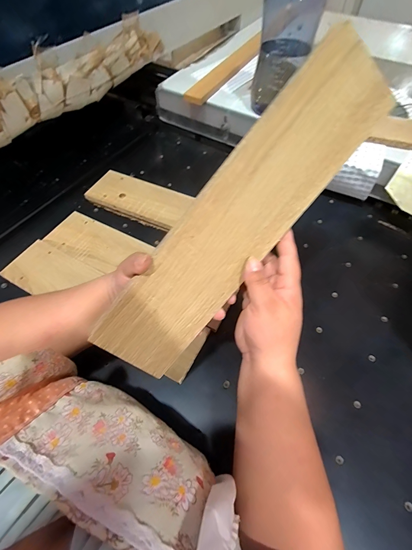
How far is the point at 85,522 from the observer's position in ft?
0.559

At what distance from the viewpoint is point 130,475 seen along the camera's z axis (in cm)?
20.3

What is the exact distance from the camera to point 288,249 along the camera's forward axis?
28.2cm

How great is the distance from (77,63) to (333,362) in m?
0.651

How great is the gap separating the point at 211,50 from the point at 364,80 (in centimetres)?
67.5

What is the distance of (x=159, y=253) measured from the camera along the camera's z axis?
264mm

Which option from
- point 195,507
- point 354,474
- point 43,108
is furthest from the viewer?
point 43,108

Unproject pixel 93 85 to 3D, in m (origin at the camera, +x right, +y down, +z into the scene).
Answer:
(-0.212, -0.357, 0.513)

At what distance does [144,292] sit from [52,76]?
43.4cm

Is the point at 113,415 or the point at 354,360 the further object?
the point at 354,360

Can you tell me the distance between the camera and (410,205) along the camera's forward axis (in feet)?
1.637

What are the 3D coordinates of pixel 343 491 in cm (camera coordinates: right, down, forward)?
(16.4, 25.8, 32.4)

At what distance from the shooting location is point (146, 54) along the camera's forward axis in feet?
1.878

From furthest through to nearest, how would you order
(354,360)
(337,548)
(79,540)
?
1. (354,360)
2. (337,548)
3. (79,540)

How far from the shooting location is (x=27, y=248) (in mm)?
501

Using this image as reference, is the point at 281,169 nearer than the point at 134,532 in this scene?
No

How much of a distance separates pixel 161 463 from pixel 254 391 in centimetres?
10.0

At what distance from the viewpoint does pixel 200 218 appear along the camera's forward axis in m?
0.259

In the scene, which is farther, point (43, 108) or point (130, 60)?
point (130, 60)

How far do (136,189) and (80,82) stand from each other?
20.1 centimetres

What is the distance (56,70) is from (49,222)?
26.0 cm

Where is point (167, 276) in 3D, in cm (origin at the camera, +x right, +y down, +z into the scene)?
(-3.9, 0.1, 27.1)

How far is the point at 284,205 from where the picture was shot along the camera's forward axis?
0.275 m
